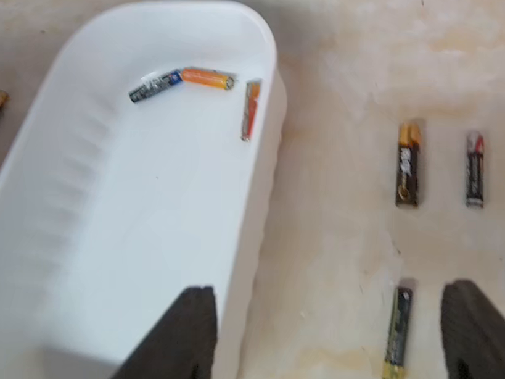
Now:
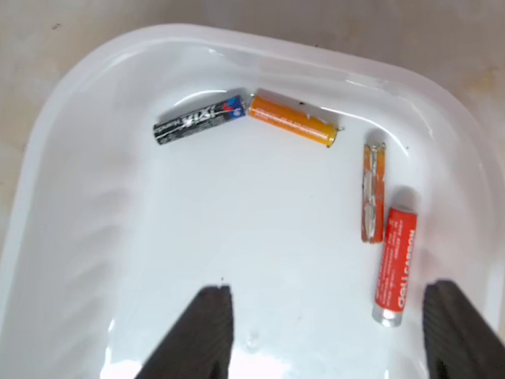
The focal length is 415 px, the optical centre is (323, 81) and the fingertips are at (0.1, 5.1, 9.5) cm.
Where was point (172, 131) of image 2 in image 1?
[139, 93]
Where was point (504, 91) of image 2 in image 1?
[341, 47]
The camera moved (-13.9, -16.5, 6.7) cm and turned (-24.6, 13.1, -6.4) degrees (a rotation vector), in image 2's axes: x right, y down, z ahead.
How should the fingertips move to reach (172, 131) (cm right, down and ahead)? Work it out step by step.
Same point in image 1: (139, 93)
Lens distortion: small
Without the rotation = (139, 93) rotated by (24.6, -13.1, 6.4) degrees = (-9, -142)
Disparity in y = -142 − 131 = -273 px
Pixels from centre = -142 − 81 = -223 px
Depth = (focal length × move down − pixels from centre × move ahead) ÷ disparity = (415 × (-16.5) − (-223) × 6.7) ÷ (-273) = (-6847.5 − (-1494.1)) ÷ (-273) = -5353.4 ÷ (-273) = 19.6 cm
Right of the camera ≈ -7.2 cm
Down from the camera ≈ 2.2 cm
Offset = (right, down, depth) − fingertips = (-7.2, 2.2, 19.6) − (0.1, 5.1, 9.5) = (-7.3, -2.9, 10.1) cm
Between the fingers? no
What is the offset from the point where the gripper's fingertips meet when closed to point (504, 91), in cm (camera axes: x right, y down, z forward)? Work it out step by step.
Same point in image 1: (341, 47)
Lens distortion: small
Without the rotation = (341, 47) rotated by (24.6, -13.1, 6.4) degrees = (255, -158)
Disparity in x = 255 − 504 = -249 px
Pixels from centre = 255 − 323 = -68 px
Depth = (focal length × move right − pixels from centre × move ahead) ÷ disparity = (415 × (-13.9) − (-68) × 6.7) ÷ (-249) = (-5768.5 − (-455.6)) ÷ (-249) = -5312.9 ÷ (-249) = 21.3 cm
Right of the camera = (x − centre x) × depth ÷ focal length = (504 − 323) × 21.3 ÷ 415 = 9.3 cm
Down from the camera = (y − centre y) × depth ÷ focal length = (91 − 81) × 21.3 ÷ 415 = 0.5 cm
Offset = (right, down, depth) − fingertips = (9.3, 0.5, 21.3) − (0.1, 5.1, 9.5) = (9.2, -4.6, 11.8) cm
Between the fingers? no
